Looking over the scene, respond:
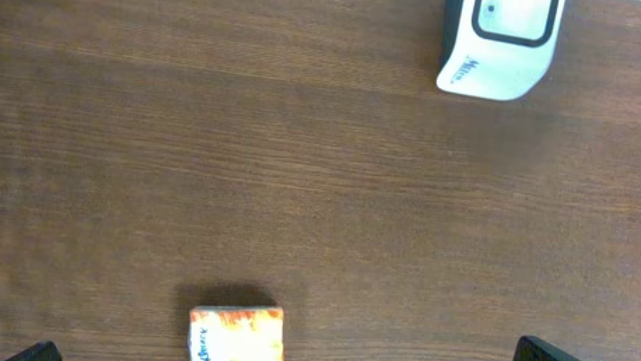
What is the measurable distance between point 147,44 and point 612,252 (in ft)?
1.615

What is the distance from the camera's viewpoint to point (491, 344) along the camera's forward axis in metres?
0.410

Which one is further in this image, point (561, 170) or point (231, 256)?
point (561, 170)

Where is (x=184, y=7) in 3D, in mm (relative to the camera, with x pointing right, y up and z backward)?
(-135, 170, -448)

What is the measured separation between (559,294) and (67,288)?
17.42 inches

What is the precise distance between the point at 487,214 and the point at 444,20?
20.3 cm

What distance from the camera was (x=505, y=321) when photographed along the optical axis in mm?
418

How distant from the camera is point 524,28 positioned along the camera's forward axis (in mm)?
414

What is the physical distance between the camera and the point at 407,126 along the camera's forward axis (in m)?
0.452

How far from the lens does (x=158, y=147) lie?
0.409 m

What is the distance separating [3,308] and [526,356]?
0.410m

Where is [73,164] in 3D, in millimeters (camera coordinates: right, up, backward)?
(-221, 14, -393)

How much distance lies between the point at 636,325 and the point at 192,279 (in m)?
0.415

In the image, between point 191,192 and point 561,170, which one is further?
point 561,170

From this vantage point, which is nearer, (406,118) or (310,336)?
(310,336)

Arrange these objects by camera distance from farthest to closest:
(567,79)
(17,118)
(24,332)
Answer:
1. (567,79)
2. (17,118)
3. (24,332)

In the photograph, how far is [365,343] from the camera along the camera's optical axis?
394 millimetres

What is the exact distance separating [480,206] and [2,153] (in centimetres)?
44.2

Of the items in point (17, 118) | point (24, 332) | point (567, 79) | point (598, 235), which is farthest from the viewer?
point (567, 79)

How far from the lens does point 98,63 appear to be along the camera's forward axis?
16.56 inches

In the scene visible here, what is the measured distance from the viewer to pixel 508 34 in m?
0.412

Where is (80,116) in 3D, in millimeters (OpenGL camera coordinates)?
(-220, 58, -405)

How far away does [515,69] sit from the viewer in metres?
0.424
